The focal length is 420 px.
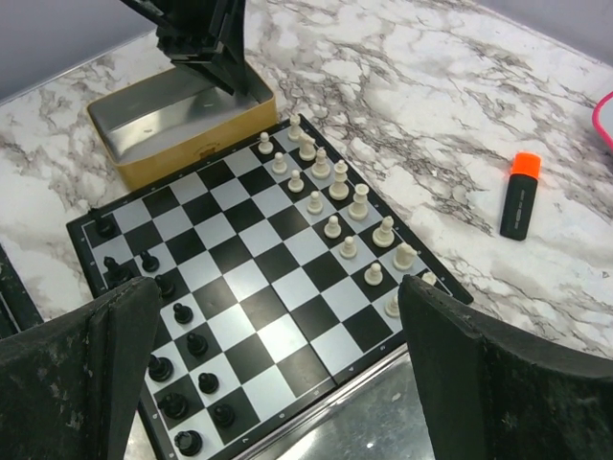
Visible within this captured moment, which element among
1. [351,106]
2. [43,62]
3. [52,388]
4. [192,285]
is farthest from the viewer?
[43,62]

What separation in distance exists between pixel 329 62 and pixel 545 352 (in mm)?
546

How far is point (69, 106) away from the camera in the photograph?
526 mm

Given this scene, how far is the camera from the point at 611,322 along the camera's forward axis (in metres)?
0.367

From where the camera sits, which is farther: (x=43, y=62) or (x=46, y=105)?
(x=43, y=62)

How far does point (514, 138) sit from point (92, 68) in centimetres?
55.9

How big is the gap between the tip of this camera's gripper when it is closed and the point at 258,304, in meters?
0.219

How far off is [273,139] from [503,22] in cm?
40.6

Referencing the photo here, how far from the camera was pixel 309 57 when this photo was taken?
1.875 ft

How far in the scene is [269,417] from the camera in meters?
0.312

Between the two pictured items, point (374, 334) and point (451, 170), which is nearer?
point (374, 334)

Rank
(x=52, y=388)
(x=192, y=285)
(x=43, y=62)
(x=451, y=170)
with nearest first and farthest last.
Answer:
1. (x=52, y=388)
2. (x=192, y=285)
3. (x=451, y=170)
4. (x=43, y=62)

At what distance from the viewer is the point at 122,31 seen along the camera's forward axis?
0.638 m

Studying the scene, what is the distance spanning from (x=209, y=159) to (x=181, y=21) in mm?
138

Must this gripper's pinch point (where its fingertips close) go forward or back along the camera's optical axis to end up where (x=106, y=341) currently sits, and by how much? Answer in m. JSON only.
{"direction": "back", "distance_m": 0.043}

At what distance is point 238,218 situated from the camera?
1.343 ft

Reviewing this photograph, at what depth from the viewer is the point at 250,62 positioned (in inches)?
22.36

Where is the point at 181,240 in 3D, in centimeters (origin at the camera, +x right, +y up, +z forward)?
(-12.1, -1.0, 39.6)

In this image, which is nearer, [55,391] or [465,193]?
[55,391]

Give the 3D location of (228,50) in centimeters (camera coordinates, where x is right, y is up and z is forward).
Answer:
(-7.8, 17.9, 41.2)

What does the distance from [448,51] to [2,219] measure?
59.0 cm

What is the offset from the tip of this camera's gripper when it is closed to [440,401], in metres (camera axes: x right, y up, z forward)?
(0.046, -0.025, -0.039)

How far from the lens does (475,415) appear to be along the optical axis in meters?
0.089

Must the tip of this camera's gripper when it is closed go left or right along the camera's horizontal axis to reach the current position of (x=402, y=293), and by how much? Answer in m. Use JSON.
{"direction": "right", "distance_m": 0.045}

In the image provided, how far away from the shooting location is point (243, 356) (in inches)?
13.24

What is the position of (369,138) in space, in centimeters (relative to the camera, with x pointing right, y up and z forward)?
(7.2, 10.6, 48.8)

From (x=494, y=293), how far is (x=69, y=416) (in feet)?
1.212
